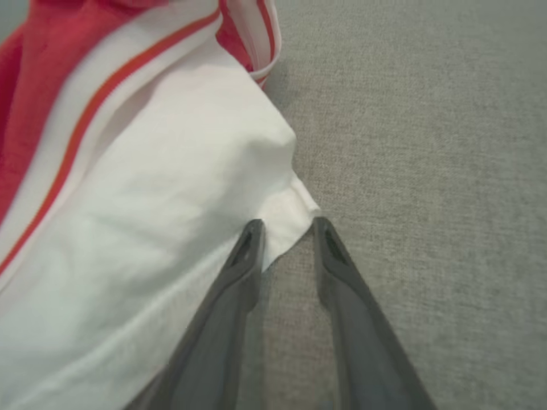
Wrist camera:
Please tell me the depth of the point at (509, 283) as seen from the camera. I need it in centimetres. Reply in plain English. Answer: Maybe 8.6 centimeters.
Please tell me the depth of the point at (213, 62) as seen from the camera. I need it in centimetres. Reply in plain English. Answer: Maybe 10.3 centimeters.
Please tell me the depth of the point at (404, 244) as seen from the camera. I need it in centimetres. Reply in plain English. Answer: Maybe 9.7 centimeters.
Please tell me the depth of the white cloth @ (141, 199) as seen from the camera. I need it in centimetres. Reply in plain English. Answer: Maybe 8.0 centimeters.
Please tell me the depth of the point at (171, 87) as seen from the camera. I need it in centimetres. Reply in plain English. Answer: Maybe 9.7 centimeters.
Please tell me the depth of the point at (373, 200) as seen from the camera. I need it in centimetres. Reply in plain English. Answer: Maybe 10.7 centimeters.
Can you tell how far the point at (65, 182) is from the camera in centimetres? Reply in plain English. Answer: The camera is 9.7 centimeters from the point at (65, 182).
